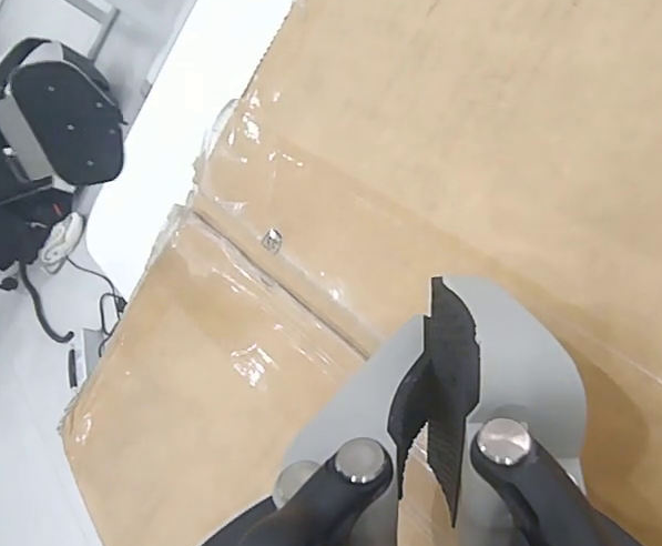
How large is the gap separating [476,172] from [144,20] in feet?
8.298

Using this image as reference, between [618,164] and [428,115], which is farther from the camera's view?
[428,115]

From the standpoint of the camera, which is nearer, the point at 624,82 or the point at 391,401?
the point at 391,401

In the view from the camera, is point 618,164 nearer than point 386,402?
No

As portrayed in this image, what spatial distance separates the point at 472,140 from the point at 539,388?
0.304 feet

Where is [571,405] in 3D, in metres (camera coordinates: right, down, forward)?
(0.036, 0.020, 0.075)

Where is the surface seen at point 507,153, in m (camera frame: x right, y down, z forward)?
(0.047, -0.033, 0.142)

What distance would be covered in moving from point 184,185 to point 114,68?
6.907ft

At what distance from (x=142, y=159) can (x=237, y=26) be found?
18.2 cm

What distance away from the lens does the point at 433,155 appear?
0.158m

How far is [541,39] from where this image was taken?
14.7 cm

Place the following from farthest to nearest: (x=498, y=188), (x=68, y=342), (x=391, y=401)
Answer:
1. (x=68, y=342)
2. (x=498, y=188)
3. (x=391, y=401)

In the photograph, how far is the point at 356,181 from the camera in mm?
175

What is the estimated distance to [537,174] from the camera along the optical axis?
13.3 cm

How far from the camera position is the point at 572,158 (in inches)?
5.05

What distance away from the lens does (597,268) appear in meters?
0.115

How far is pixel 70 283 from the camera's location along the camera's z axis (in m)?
2.142

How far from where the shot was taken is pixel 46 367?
6.866ft

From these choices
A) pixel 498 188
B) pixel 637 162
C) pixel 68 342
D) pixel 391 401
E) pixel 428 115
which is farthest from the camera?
pixel 68 342

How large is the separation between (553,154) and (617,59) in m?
0.030

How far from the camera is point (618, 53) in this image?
12.9 cm

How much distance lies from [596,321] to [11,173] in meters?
0.282

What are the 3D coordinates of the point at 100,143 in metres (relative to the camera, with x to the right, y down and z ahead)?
(-0.112, -0.063, 0.289)
